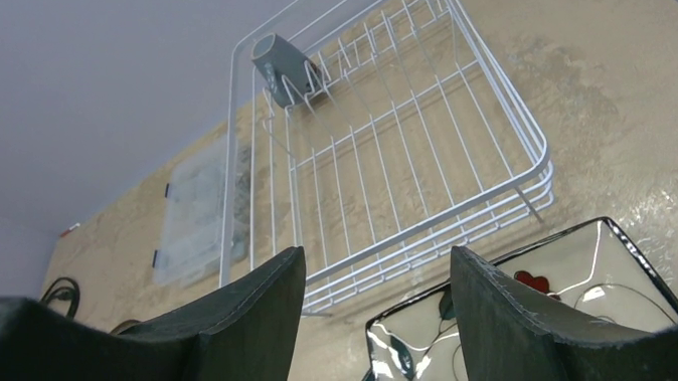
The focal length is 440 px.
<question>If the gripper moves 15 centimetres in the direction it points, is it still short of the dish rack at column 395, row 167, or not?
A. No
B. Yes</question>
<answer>B. Yes</answer>
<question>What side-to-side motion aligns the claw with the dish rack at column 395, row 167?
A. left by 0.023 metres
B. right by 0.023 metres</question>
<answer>B. right by 0.023 metres</answer>
